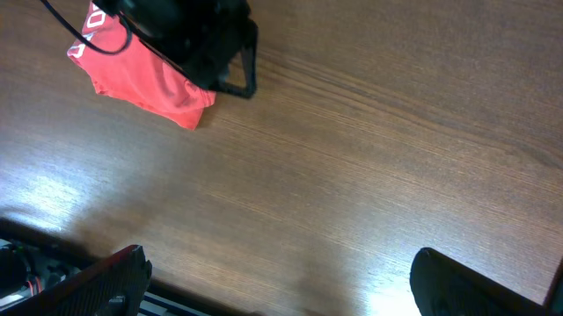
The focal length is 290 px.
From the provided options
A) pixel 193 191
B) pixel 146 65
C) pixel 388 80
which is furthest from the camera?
pixel 193 191

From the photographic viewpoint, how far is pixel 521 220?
0.353 meters

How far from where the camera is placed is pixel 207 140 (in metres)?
0.391

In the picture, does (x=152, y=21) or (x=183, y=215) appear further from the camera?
(x=183, y=215)

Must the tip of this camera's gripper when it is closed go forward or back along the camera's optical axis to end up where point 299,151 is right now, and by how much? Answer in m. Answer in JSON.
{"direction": "forward", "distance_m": 0.283}

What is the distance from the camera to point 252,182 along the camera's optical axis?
387mm

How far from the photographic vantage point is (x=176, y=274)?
40.4 centimetres

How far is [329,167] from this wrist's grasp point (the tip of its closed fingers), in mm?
289

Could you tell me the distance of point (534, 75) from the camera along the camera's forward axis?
1.131 ft

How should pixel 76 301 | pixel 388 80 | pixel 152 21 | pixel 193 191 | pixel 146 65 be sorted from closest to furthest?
pixel 76 301
pixel 152 21
pixel 146 65
pixel 388 80
pixel 193 191

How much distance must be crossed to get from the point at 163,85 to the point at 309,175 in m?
0.213

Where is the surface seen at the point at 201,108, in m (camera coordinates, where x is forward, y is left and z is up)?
(0.351, 0.095, 0.061)

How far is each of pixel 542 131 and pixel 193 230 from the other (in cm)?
46.6

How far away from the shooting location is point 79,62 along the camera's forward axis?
0.360 metres

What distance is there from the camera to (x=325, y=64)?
14.55 inches

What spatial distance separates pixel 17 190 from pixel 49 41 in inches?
8.94

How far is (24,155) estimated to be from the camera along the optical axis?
42.1 cm

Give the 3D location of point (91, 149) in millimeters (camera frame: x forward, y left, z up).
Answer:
(409, 270, 11)

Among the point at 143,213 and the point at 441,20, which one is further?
the point at 143,213

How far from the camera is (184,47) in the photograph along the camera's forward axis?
7.78 inches

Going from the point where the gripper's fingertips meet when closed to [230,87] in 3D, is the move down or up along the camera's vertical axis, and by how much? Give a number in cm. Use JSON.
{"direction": "up", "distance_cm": 9.5}

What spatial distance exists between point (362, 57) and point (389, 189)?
0.568 feet

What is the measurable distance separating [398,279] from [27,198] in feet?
1.785

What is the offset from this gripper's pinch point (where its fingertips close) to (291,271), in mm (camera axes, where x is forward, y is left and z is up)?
(292, -17, -121)

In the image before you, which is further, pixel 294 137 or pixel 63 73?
pixel 63 73

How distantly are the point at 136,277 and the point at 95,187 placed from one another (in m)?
0.391

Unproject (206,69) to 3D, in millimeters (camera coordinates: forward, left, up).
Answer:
(198, 51, 61)
